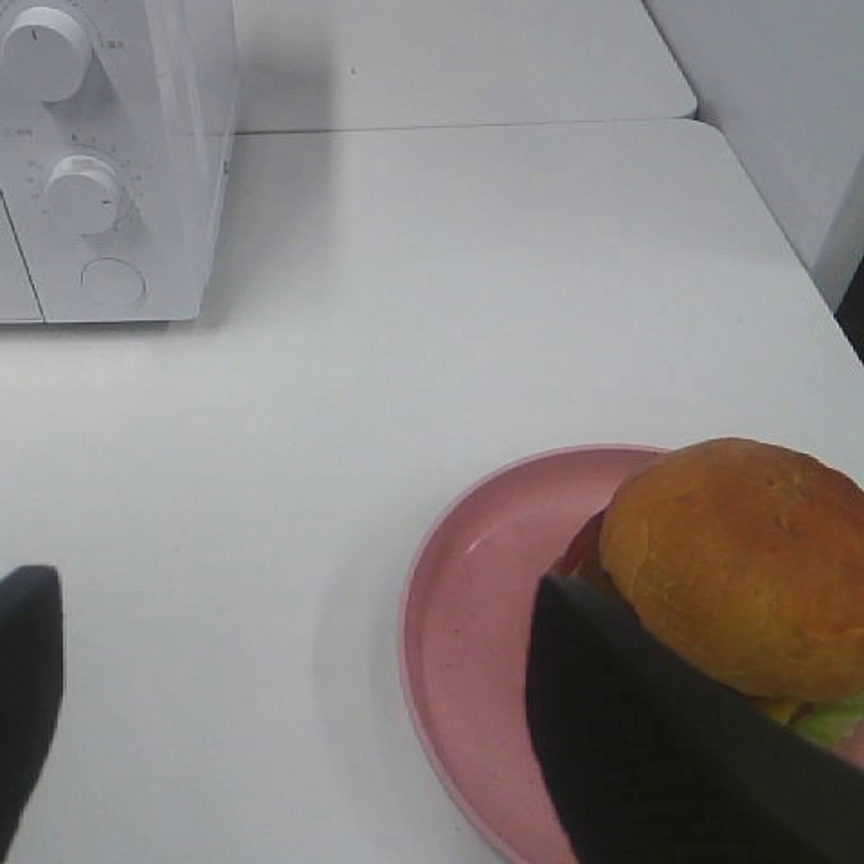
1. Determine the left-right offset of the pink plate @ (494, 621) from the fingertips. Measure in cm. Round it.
8 centimetres to the right.
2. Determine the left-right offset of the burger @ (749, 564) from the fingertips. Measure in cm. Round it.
14 centimetres to the right.
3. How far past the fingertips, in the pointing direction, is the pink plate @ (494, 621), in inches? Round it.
Roughly 9 inches.
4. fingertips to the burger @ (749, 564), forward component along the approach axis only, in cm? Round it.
Roughly 14 centimetres.
